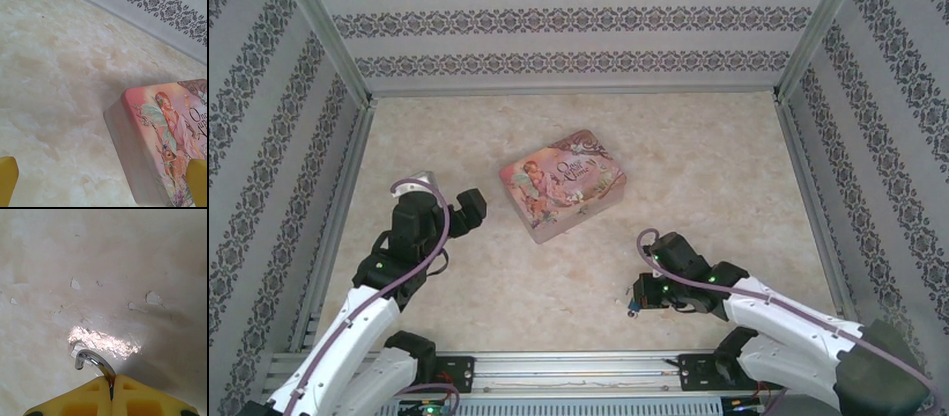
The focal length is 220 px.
What's the camera's distance to point (35, 323)?
A: 0.148 m
B: 0.314 m
A
What's the z-distance of point (4, 397) from the camera?
A: 0.123 m
B: 0.176 m
C: 0.252 m
B
Point (143, 343) is how far from point (89, 338)?
A: 0.006 m
B: 0.019 m
C: 0.033 m
D: 0.011 m
C
